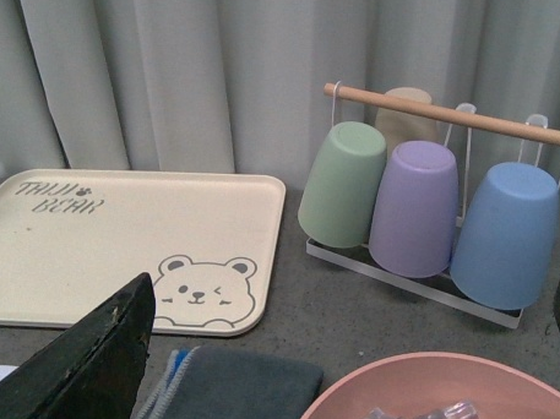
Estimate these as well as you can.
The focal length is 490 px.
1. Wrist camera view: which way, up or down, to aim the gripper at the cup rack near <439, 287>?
down
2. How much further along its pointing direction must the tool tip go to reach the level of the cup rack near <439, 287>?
0.284 m
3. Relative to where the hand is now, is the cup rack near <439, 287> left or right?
right
